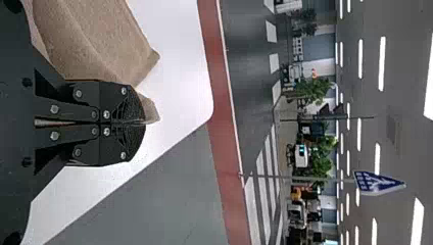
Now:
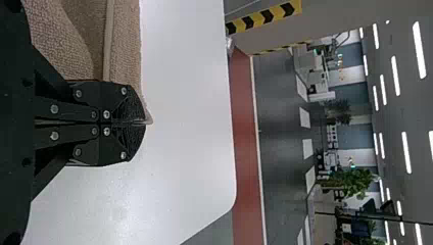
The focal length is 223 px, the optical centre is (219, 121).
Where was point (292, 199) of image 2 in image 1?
[260, 111]
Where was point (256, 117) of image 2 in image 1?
[223, 35]
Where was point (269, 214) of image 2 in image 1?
[240, 126]
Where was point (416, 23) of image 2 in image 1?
out of view
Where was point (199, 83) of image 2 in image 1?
[177, 23]
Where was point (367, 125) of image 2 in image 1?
[331, 34]
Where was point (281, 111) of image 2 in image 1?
[247, 27]
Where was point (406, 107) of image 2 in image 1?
[367, 14]
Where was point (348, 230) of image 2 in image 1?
[307, 131]
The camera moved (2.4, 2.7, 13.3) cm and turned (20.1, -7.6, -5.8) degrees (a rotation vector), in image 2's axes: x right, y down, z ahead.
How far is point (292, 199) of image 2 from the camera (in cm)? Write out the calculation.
Match in image 1: (260, 111)
Lens distortion: small
Without the rotation = (260, 111) rotated by (-20.1, 7.6, 5.8) degrees = (291, 199)
Disparity in x = 291 - 292 = -1 px, too small to triangulate
Depth by eye ≈ 448.1 cm
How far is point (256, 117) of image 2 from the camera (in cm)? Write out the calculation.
Match in image 1: (223, 35)
Lens distortion: small
Without the rotation = (223, 35) rotated by (-20.1, 7.6, 5.8) degrees = (256, 119)
Disparity in y = 119 - 117 = 2 px, too small to triangulate
Depth by eye ≈ 311.8 cm
